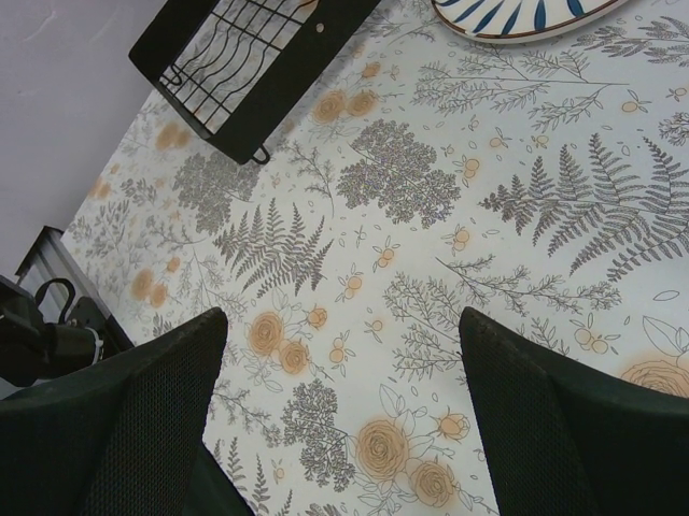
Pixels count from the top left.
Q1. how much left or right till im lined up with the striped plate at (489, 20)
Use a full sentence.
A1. For the fingers to line up with the striped plate at (489, 20), the hand should shift 12.2cm to the right.

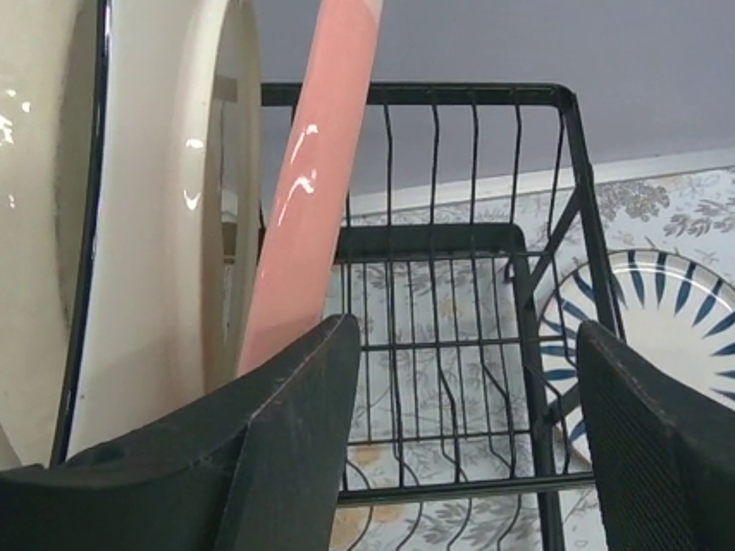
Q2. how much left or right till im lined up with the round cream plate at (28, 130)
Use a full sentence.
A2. For the fingers to line up with the round cream plate at (28, 130), the hand should shift 10.2cm to the left.

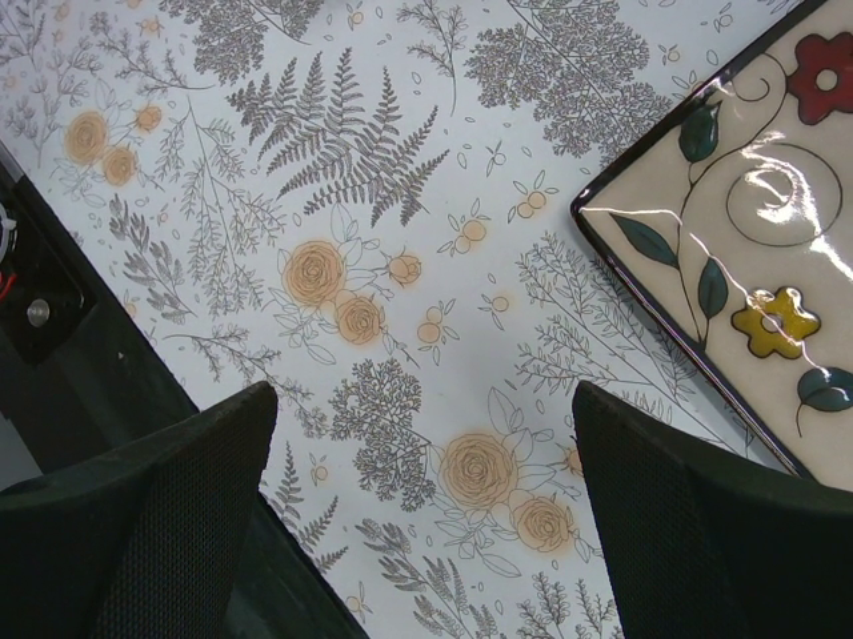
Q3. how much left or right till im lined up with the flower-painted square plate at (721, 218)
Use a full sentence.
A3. For the fingers to line up with the flower-painted square plate at (721, 218), the hand should shift 13.8cm to the right.

